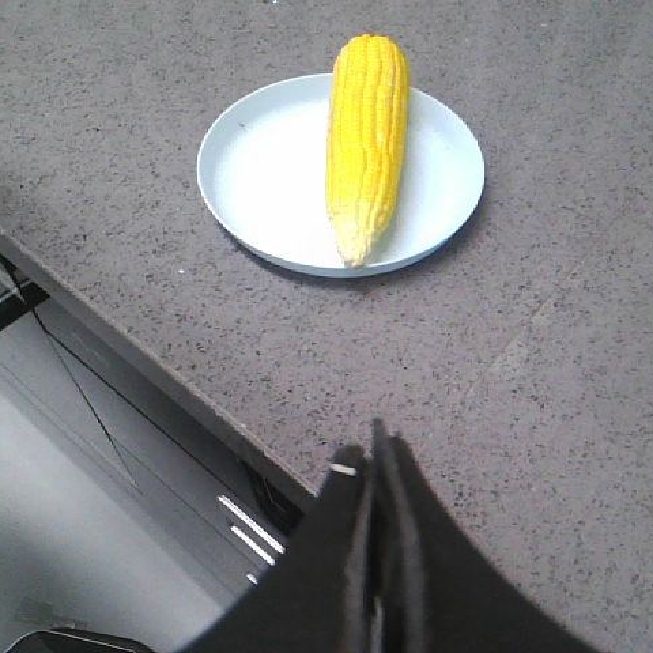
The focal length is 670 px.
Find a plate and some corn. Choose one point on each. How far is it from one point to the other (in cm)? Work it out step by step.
Plate: pixel (263, 148), depth ≈ 45.4 cm
Corn: pixel (372, 71), depth ≈ 42.3 cm
Offset in the image plane ≈ 8.4 cm
Depth offset = 45.4 - 42.3 = 3.1 cm
Total distance = √(offset in the image plane² + depth offset²) = √(8.4² + 3.1²) = 9.0 cm
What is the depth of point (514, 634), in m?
0.06
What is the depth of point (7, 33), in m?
0.52
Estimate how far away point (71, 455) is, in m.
1.16
